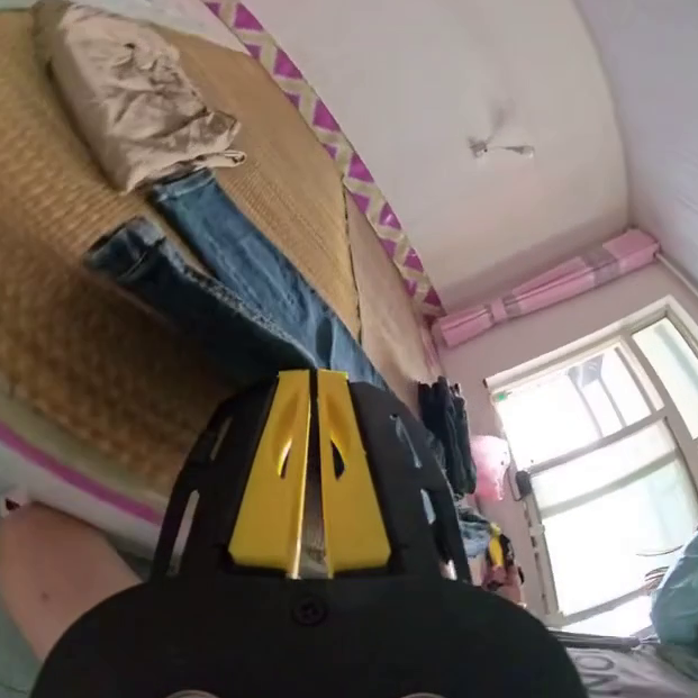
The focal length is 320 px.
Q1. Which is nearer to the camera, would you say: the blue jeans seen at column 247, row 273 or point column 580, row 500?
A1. the blue jeans seen at column 247, row 273

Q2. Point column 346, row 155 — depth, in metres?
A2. 2.315 metres

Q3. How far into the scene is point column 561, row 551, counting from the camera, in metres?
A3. 1.819 metres

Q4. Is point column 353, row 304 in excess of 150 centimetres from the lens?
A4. nope

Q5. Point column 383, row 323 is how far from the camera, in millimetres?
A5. 1422 millimetres

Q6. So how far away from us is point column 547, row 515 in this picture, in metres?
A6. 2.045 metres

